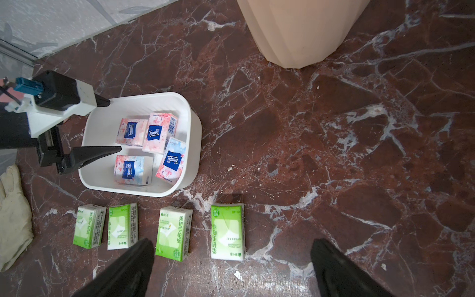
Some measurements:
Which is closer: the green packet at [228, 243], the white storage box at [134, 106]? The green packet.
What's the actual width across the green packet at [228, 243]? 5.2 centimeters.
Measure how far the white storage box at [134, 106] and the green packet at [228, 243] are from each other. 30.7 centimeters.
